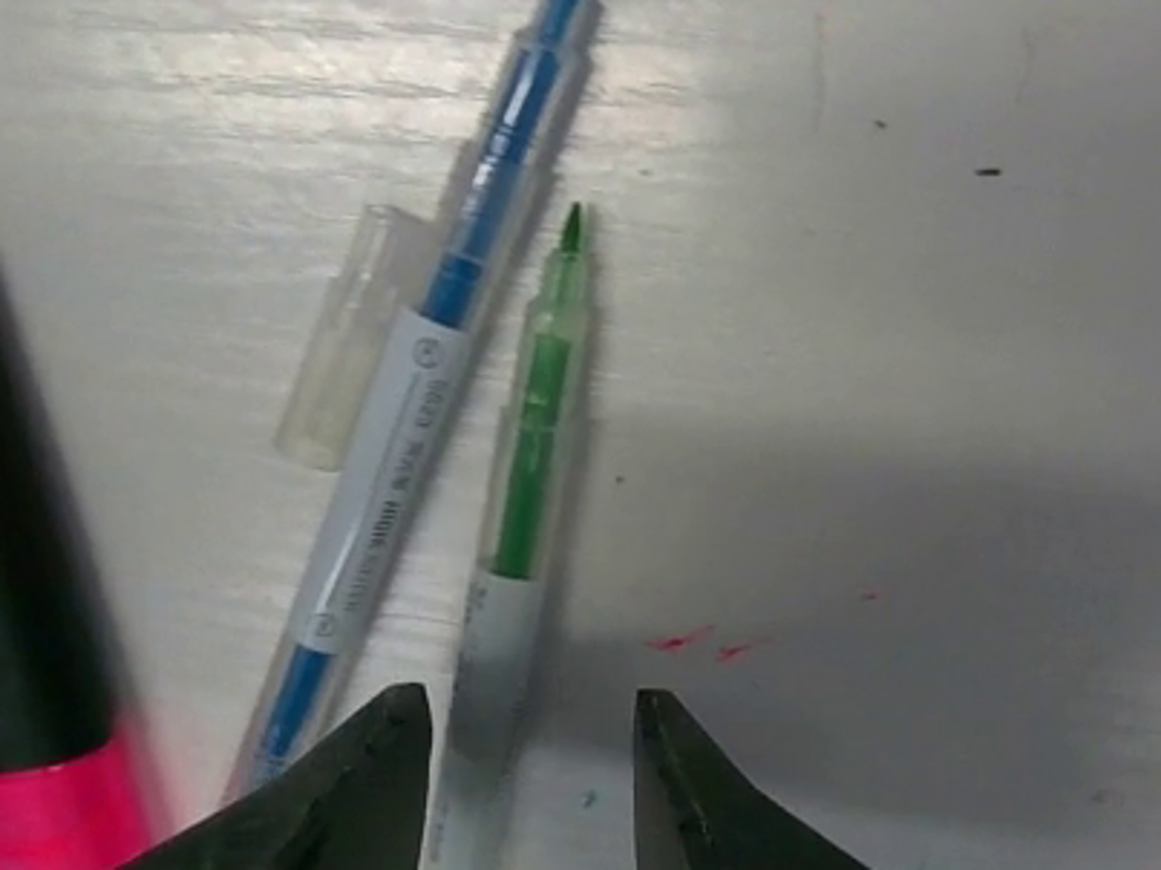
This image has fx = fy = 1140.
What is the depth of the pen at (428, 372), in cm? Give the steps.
True span ≈ 1.0 cm
Opposite edges: (384, 356), (463, 385)
Span in the image = √((463 - 384)² + (385 - 356)²) = 84 px
Depth = focal length × true span / span in the image = 1140 × 1.0 / 84 = 13.6 cm
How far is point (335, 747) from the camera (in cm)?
11.9
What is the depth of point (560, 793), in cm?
16.2
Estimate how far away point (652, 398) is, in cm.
14.1
